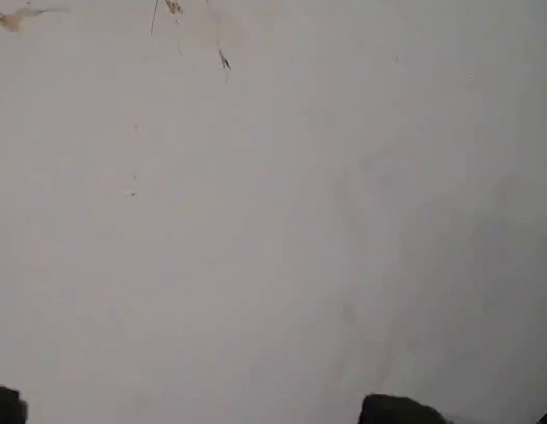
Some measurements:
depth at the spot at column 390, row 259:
0.461 m
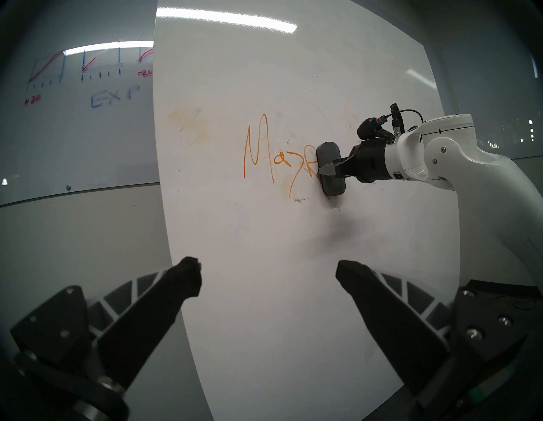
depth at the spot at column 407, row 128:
0.663 m
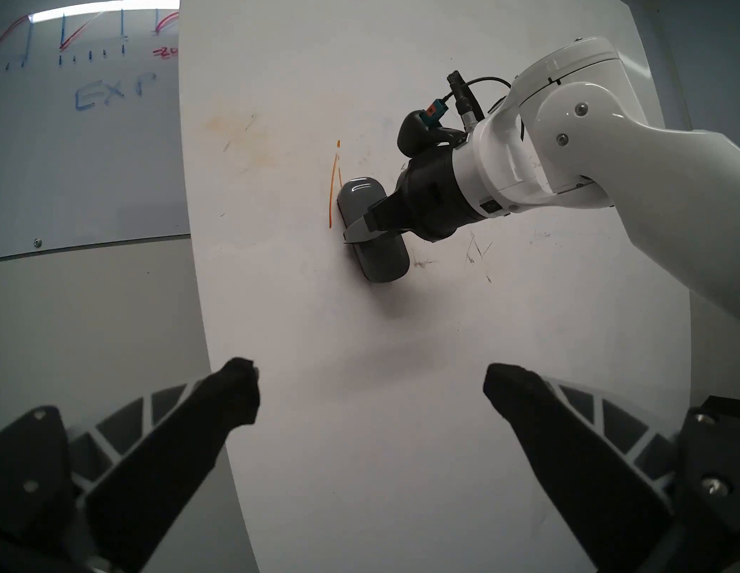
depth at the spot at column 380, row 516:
0.421 m
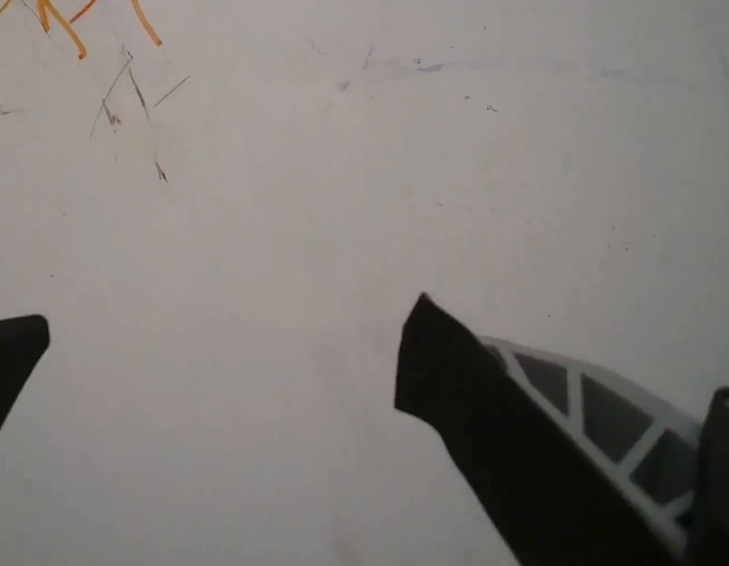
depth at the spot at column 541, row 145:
0.304 m
